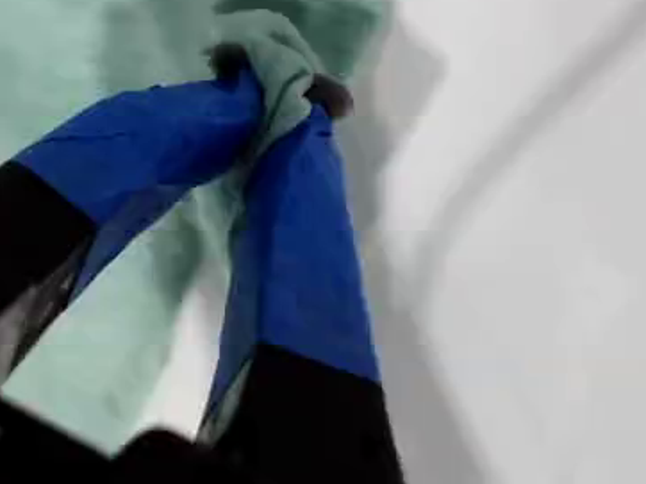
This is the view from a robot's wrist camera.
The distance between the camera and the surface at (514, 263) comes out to 0.274 metres.
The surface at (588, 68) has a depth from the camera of 0.247 metres.
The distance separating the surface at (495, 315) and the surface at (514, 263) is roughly 0.018 metres.
